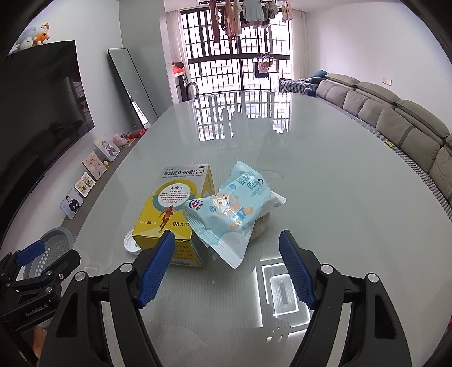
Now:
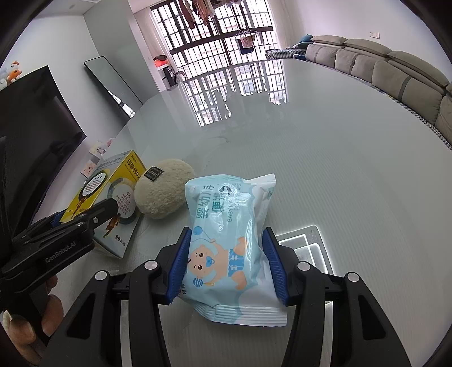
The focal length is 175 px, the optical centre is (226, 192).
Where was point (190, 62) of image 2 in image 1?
[204, 75]
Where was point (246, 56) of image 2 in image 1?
[259, 80]
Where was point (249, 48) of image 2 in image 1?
[264, 74]
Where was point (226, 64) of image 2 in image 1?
[238, 84]
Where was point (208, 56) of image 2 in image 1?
[222, 73]
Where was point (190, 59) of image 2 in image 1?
[205, 72]
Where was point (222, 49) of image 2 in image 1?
[237, 69]
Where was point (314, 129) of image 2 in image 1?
[350, 180]
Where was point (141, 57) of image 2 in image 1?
[163, 59]
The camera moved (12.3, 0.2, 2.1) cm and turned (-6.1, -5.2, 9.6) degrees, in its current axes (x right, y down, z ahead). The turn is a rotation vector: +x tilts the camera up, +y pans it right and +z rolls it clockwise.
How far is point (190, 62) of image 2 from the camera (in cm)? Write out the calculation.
In image 1: (204, 75)
Lens distortion: too large to triangulate
Depth ≈ 292.8 cm
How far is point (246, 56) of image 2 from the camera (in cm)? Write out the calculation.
In image 1: (259, 80)
Lens distortion: too large to triangulate
Depth ≈ 276.0 cm
